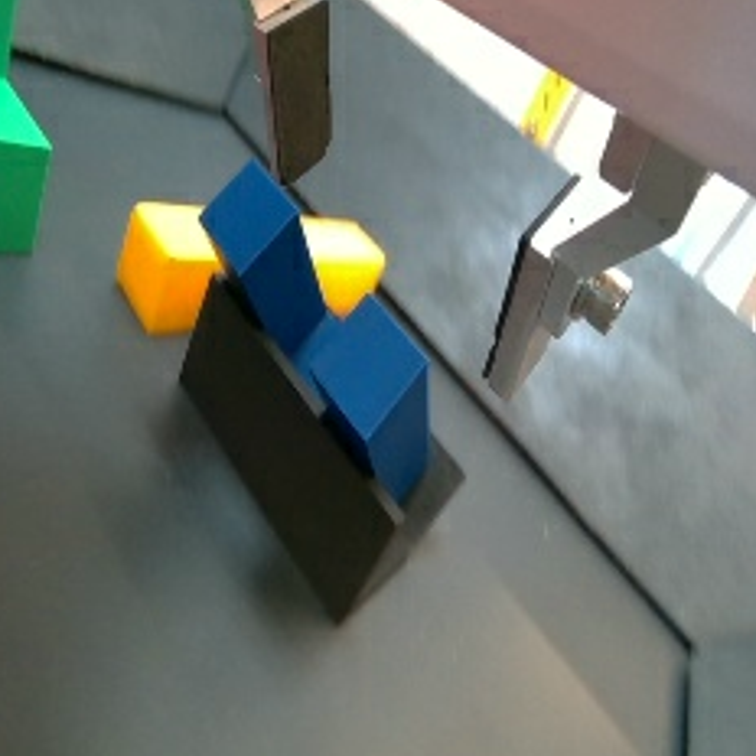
**If the camera rolled a half turn around its lens axis, which side of the image would the green stepped block at pixel (x=1, y=158) be on, left or right?**
right

**Using clock directions with 12 straight ahead, is the green stepped block at pixel (x=1, y=158) nearer 9 o'clock or 3 o'clock for someone behind the camera facing the same way?**
9 o'clock

